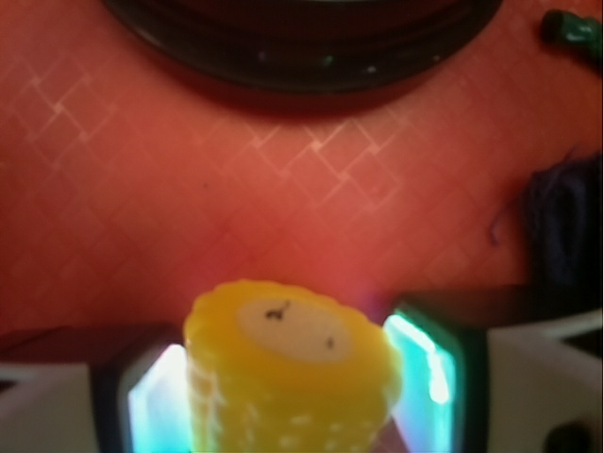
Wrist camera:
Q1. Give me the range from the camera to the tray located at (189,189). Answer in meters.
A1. 0.060 meters.

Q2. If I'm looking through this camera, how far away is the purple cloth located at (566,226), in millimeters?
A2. 53 millimeters.

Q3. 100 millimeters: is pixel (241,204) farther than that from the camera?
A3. No.

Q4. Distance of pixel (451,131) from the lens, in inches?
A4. 2.4 inches.

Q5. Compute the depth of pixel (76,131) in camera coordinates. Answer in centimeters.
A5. 5.8 centimeters.

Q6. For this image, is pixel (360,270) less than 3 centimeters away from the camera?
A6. No.

